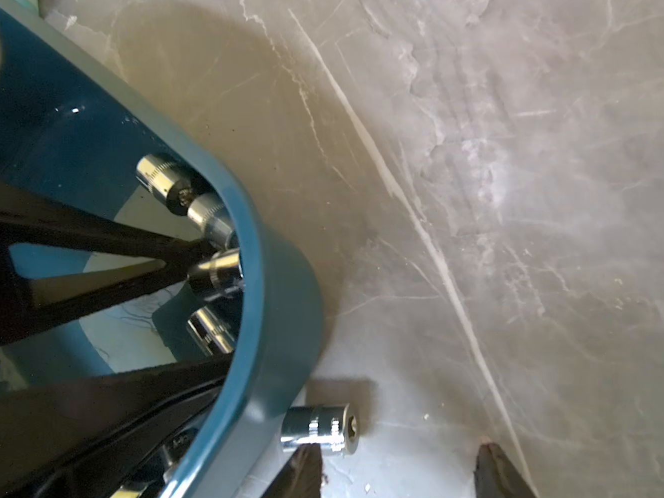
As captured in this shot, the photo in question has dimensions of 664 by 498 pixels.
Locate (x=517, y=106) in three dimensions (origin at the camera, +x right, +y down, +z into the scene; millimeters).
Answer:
(82, -58, 141)

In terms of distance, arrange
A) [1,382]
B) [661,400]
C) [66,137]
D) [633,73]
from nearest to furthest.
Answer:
[661,400] → [633,73] → [1,382] → [66,137]

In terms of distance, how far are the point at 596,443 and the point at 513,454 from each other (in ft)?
0.095

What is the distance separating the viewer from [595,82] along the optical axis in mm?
131

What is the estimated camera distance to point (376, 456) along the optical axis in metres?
0.130

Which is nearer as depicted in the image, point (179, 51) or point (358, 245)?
point (358, 245)

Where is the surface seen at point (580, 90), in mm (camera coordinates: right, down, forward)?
(106, -64, 133)

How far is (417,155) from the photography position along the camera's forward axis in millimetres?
153

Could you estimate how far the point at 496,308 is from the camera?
0.410 ft

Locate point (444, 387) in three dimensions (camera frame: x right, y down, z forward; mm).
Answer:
(45, 51, 126)

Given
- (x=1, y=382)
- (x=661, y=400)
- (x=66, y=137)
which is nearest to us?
(x=661, y=400)

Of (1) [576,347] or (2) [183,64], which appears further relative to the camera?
(2) [183,64]

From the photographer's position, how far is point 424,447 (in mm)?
124

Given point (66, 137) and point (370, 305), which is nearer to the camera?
point (370, 305)

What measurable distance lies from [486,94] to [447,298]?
88 millimetres

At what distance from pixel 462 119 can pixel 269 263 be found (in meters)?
0.110

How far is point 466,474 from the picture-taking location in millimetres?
116

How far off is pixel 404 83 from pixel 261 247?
116 millimetres

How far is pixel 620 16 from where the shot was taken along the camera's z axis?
13.4cm

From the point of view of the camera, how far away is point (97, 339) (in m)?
0.195

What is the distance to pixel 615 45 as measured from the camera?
0.132 metres

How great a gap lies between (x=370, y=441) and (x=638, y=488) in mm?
95

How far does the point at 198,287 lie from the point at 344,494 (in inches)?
3.95
